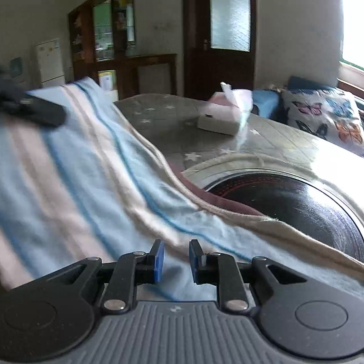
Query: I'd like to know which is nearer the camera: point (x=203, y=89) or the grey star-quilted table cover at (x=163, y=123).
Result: The grey star-quilted table cover at (x=163, y=123).
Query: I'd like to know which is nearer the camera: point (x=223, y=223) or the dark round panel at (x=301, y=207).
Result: Point (x=223, y=223).
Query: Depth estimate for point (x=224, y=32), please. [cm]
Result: About 190.5 cm.
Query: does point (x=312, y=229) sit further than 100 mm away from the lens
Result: Yep.
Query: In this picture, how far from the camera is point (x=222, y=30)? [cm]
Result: About 191.2 cm.
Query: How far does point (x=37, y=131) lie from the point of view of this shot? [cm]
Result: About 11.7 cm.
